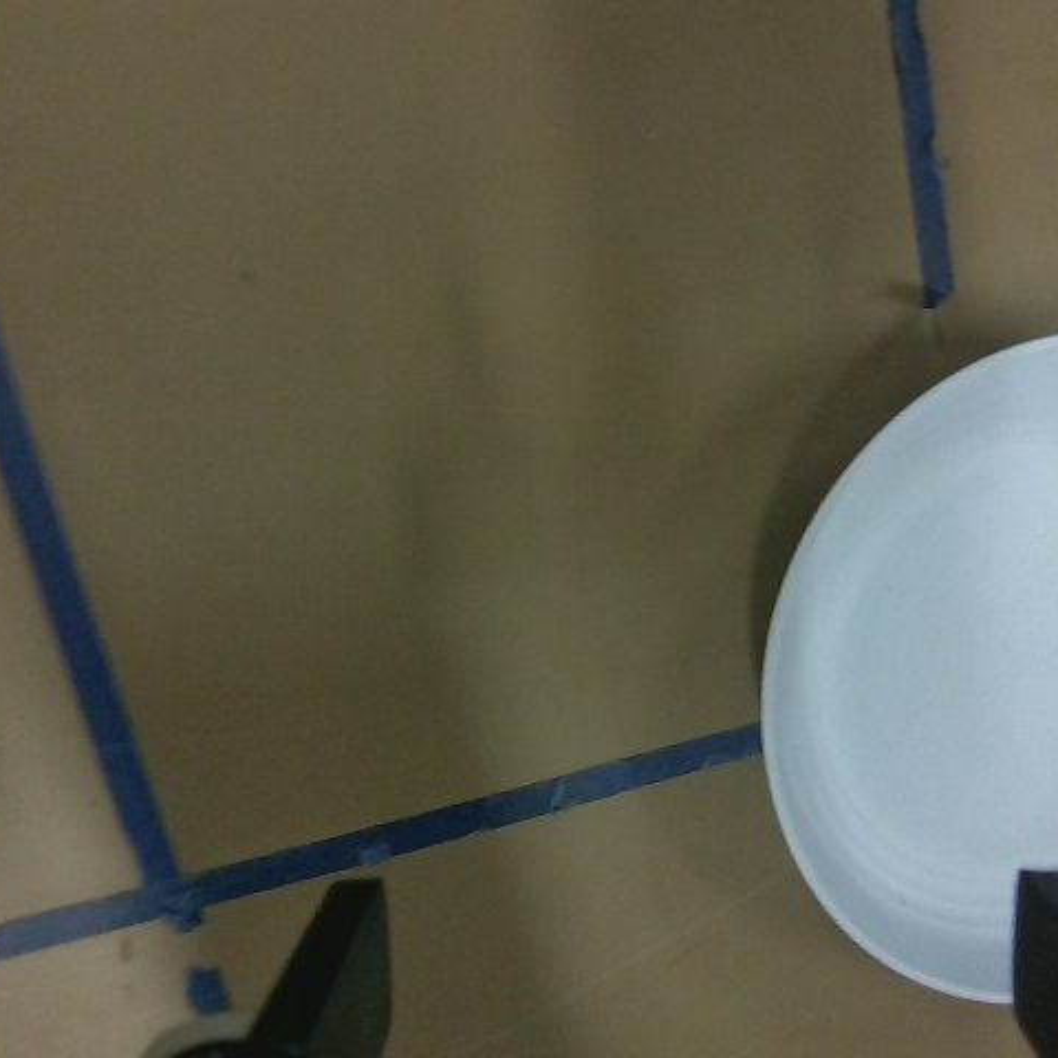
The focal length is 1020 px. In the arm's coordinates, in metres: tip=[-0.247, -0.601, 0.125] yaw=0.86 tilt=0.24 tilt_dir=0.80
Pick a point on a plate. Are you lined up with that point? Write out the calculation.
Plate: at (1039, 660)
Where the gripper would land: (553, 686)
Offset right in the image ≈ 0.153 m
Offset up in the image ≈ -0.004 m
Image right, in the arm's axes = (cos(yaw), sin(yaw)) = (cos(0.86), sin(0.86)) = (0.652, 0.758)
Image up, in the arm's axes = (-sin(yaw), cos(yaw)) = (-0.758, 0.652)
Move = offset right × image right + offset up × image up = 0.153 × (0.652, 0.758) + (-0.004) × (-0.758, 0.652) = (0.103, 0.113) m
New position = tip + move = (-0.247, -0.601) + (0.103, 0.113) = (-0.144, -0.488) m
Distance to move = √(0.103² + 0.113²) = 0.153 m
Lined up (within 0.02 m)? 0.153 ≥ 0.02, so no
